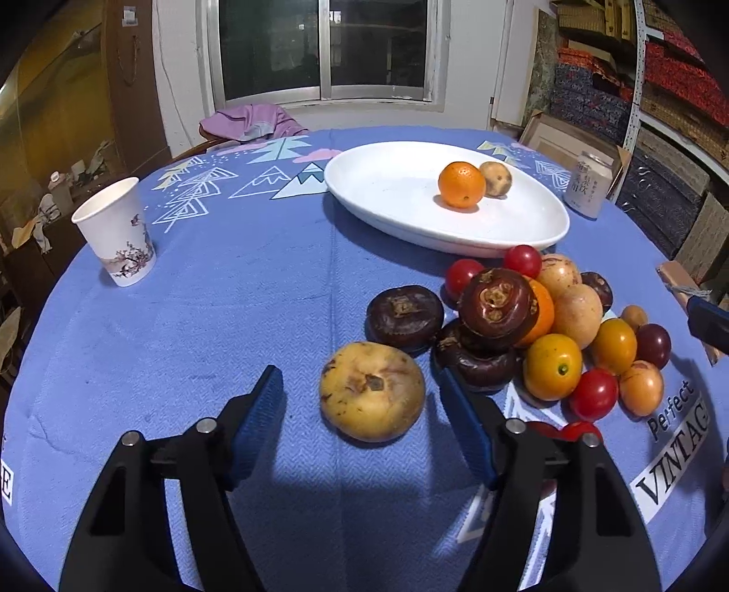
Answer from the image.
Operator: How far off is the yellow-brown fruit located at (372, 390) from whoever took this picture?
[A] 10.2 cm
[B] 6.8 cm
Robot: A
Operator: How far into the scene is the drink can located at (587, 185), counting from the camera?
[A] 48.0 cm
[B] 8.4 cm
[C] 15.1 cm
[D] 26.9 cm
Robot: D
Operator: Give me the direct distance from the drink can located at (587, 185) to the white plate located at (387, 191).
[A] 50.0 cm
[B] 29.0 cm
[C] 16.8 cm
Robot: B
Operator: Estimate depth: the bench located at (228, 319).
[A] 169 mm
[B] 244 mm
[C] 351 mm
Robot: A
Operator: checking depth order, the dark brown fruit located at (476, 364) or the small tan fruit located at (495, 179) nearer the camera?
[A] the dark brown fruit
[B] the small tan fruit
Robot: A
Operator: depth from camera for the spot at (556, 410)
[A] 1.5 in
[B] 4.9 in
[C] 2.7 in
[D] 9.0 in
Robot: B
